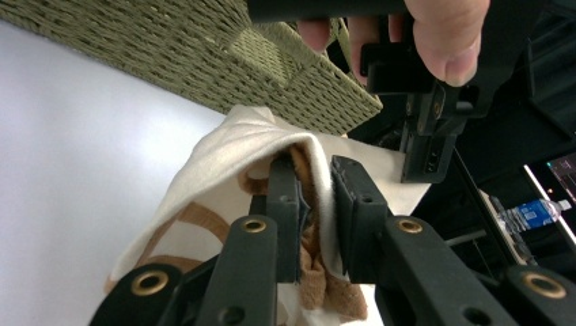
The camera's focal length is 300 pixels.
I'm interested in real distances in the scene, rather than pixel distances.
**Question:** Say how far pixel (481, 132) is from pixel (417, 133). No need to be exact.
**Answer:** 194 cm

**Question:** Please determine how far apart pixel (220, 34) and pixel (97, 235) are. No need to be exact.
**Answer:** 18 cm

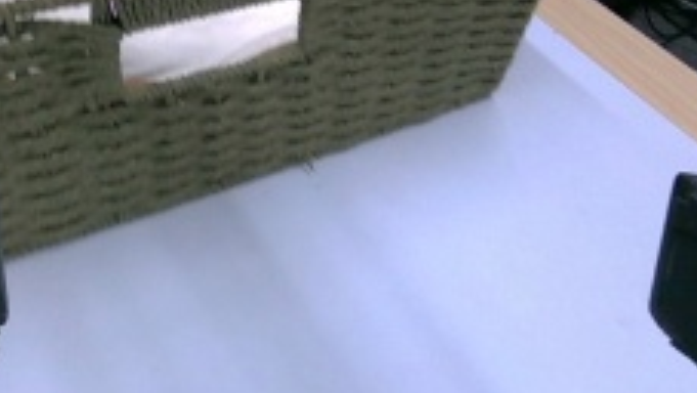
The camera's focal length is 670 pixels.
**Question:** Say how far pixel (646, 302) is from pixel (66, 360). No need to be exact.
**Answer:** 26 cm

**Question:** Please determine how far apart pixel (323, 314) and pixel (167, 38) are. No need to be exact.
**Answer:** 17 cm

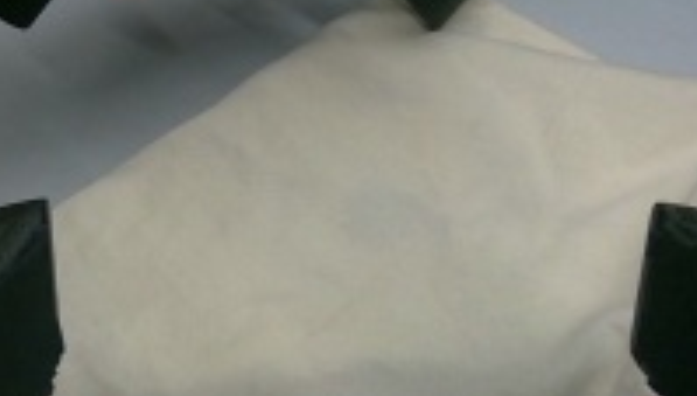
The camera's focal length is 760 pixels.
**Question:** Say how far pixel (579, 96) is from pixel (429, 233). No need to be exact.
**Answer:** 7 cm

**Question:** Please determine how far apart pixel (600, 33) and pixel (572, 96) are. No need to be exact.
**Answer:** 3 cm

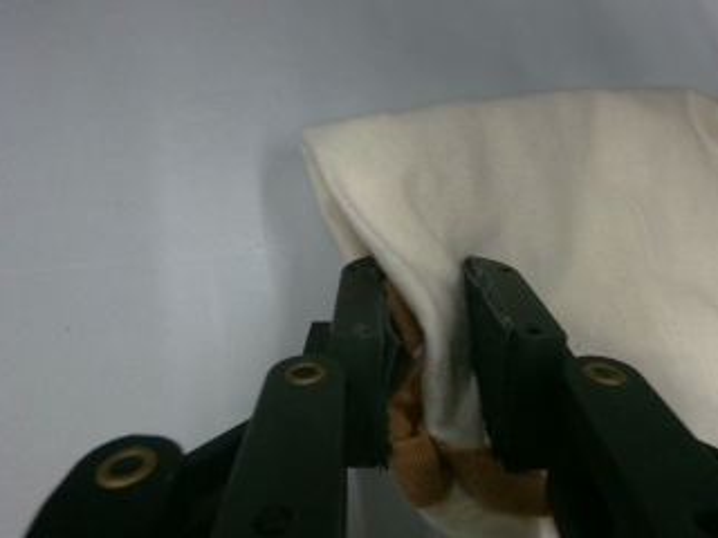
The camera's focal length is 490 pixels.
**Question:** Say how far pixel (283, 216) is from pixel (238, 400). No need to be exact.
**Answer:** 4 cm

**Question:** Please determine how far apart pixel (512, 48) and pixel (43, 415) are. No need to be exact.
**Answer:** 14 cm

